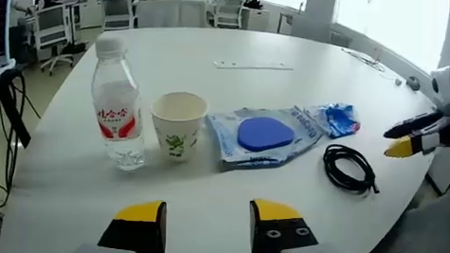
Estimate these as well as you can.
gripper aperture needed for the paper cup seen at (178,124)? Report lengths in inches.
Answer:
Just about 2.4 in.
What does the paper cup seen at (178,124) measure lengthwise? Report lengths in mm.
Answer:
Estimated 90 mm.
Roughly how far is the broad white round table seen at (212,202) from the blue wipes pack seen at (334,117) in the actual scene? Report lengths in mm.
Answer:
Roughly 339 mm.
